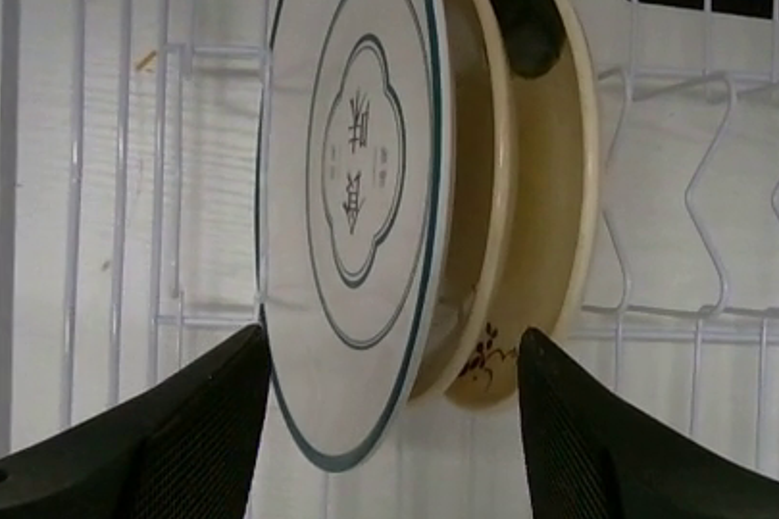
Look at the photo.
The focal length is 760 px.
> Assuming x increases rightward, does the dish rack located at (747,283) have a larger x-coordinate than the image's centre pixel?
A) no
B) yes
B
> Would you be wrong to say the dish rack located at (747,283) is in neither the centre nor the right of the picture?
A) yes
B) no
A
